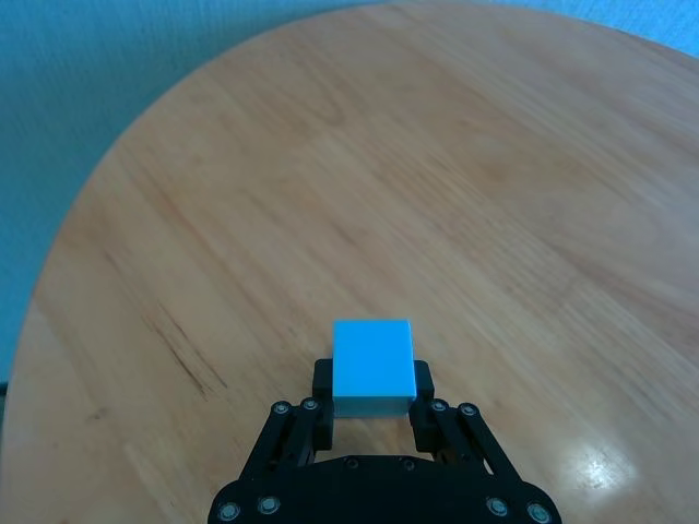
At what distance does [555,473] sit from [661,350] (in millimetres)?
94

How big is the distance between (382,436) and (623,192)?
0.23m

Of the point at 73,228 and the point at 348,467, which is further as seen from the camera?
the point at 73,228

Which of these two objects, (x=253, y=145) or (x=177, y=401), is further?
(x=253, y=145)

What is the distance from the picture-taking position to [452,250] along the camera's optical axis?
0.24 m

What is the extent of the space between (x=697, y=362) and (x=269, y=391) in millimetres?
215

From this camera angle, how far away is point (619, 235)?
0.845 ft

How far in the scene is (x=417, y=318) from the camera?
0.21 metres

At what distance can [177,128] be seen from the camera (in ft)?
0.85

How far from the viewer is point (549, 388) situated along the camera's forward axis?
20.0cm

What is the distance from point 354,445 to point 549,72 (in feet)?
1.08

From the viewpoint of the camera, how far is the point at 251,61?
0.30 m

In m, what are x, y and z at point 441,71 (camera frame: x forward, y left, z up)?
(0.325, -0.074, 0.149)

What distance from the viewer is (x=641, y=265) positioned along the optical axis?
24.7 centimetres

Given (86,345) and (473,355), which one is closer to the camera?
(86,345)

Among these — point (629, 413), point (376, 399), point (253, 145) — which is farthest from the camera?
point (253, 145)

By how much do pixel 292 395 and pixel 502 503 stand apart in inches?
4.01

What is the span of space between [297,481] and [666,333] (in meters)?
0.22

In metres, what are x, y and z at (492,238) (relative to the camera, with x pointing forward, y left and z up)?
(0.243, -0.084, 0.016)

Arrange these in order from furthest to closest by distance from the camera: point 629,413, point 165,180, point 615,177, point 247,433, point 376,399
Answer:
1. point 615,177
2. point 165,180
3. point 629,413
4. point 247,433
5. point 376,399

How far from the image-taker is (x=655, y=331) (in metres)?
0.22

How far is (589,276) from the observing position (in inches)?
9.36

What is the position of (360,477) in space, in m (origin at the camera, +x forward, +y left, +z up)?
(0.108, -0.004, -0.054)
